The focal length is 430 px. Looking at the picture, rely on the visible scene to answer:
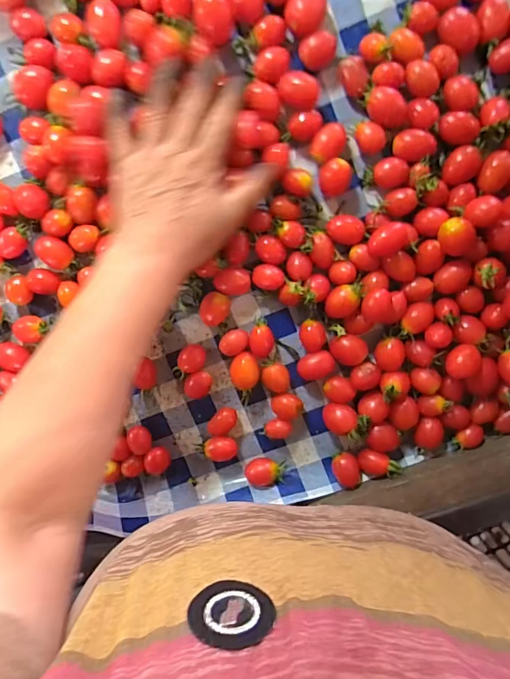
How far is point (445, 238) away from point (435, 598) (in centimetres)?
25.2

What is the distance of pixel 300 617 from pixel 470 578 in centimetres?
10.7

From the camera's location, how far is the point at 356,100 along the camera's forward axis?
0.351 meters

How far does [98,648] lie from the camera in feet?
0.531

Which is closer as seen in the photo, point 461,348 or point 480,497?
point 480,497

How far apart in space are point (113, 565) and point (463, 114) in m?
0.399

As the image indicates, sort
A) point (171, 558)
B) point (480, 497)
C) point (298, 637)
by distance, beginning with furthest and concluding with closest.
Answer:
1. point (480, 497)
2. point (171, 558)
3. point (298, 637)

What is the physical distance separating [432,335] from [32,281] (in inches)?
13.75

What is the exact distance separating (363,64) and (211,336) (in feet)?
0.843

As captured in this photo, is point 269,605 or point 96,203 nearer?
point 269,605

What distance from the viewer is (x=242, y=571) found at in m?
0.201

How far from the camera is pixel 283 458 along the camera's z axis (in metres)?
0.409

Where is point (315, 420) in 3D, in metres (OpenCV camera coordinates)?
(0.057, 0.077, 0.404)

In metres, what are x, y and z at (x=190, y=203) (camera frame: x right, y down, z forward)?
(-0.048, -0.101, 0.319)

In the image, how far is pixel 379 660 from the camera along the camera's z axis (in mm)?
179

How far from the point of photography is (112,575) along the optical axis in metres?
0.200

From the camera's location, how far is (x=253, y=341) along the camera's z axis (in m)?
0.379

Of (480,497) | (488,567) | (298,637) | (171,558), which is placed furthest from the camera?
(480,497)

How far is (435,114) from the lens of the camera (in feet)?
1.131

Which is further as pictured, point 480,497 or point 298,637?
point 480,497

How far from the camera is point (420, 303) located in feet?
1.204

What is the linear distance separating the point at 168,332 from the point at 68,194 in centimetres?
14.2

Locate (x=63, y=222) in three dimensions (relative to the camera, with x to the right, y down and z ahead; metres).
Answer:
(-0.161, -0.098, 0.361)
